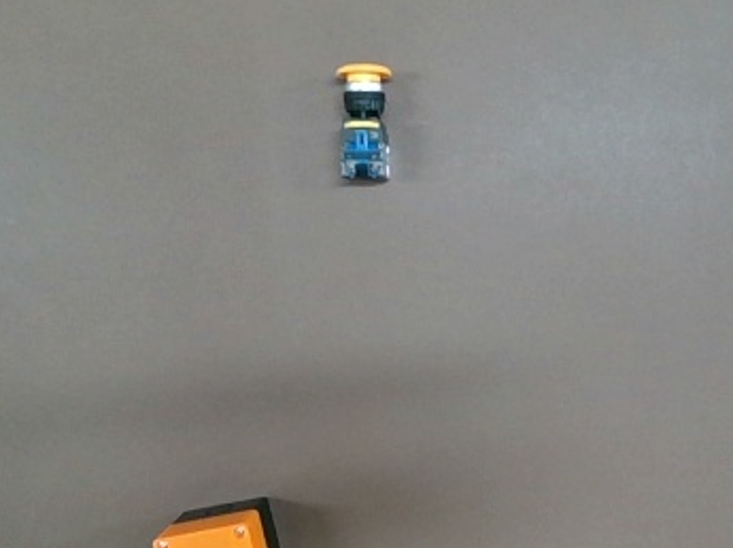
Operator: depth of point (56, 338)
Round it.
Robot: Around 66 cm.
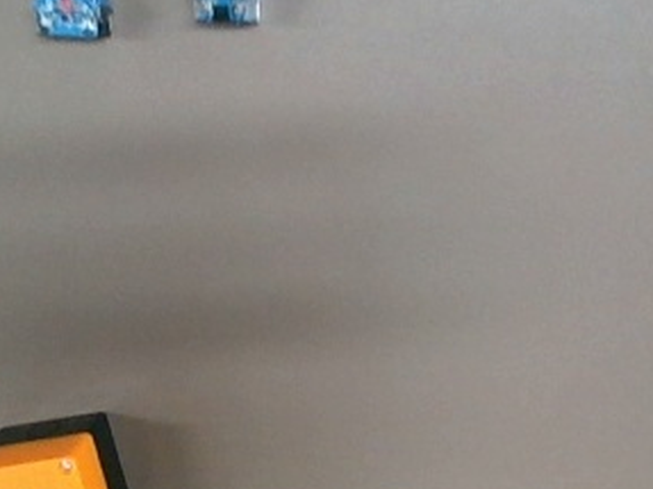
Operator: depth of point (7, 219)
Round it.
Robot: Around 55 cm.
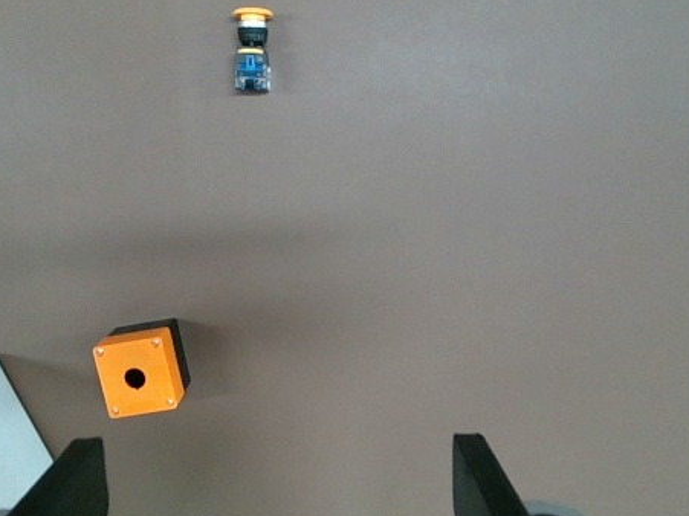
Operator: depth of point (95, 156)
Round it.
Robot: Around 60 cm.
